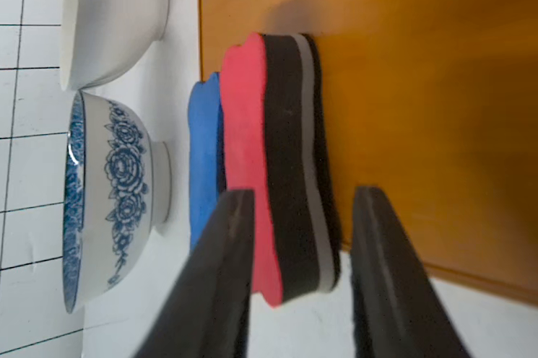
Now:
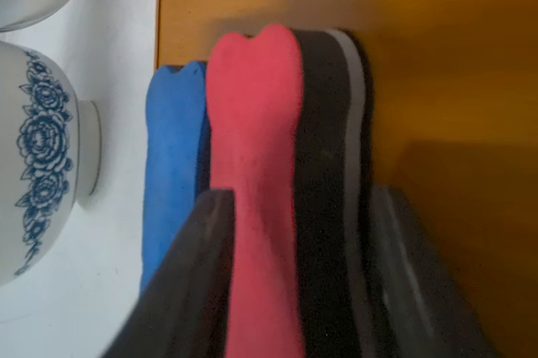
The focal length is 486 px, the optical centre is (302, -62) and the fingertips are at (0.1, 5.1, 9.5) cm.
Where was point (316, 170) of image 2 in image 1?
[279, 121]
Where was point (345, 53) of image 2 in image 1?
[299, 46]
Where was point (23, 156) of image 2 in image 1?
[109, 179]
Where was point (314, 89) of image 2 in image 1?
[274, 64]
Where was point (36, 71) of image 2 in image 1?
[116, 114]
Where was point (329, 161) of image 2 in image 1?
[289, 117]
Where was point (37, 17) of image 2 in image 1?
[116, 72]
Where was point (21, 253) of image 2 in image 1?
[112, 262]
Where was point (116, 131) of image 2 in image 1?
[179, 158]
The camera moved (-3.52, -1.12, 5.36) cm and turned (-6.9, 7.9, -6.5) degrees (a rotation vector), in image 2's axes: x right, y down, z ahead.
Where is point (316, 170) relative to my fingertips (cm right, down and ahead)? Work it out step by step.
In image 1: (279, 121)
Lens distortion: small
Corrected for the turn = (279, 121) rotated by (6.9, -7.9, 6.5) degrees = (196, 52)
Disparity in x = 196 - 316 = -120 px
Pixels from centre = 196 - 302 = -106 px
Depth = (focal length · move right - pixels from centre · move ahead) / disparity = (486 · (-3.52) - (-106) · 5.36) / (-120) = (-1710.72 - (-568.16)) / (-120) = -1142.56 / (-120) = 9.5 cm
Right of the camera ≈ 0.3 cm
Down from the camera ≈ 4.2 cm
From the fingertips = (right, down, depth) - fingertips = (0.3, 4.2, 9.5) - (0.1, 5.1, 9.5) = (0.2, -0.9, 0.0) cm
If I closed now, would that point be between the fingertips? yes
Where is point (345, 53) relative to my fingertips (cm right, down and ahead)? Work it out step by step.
In image 1: (299, 46)
Lens distortion: small
Corrected for the turn = (299, 46) rotated by (6.9, -7.9, 6.5) degrees = (223, -18)
Disparity in x = 223 - 345 = -122 px
Pixels from centre = 223 - 302 = -79 px
Depth = (focal length · move right - pixels from centre · move ahead) / disparity = (486 · (-3.52) - (-79) · 5.36) / (-122) = (-1710.72 - (-423.44)) / (-122) = -1287.28 / (-122) = 10.6 cm
Right of the camera ≈ 0.9 cm
Down from the camera ≈ 2.3 cm
From the fingertips = (right, down, depth) - fingertips = (0.9, 2.3, 10.6) - (0.1, 5.1, 9.5) = (0.8, -2.8, 1.1) cm
If I closed now, would that point be between the fingertips? no
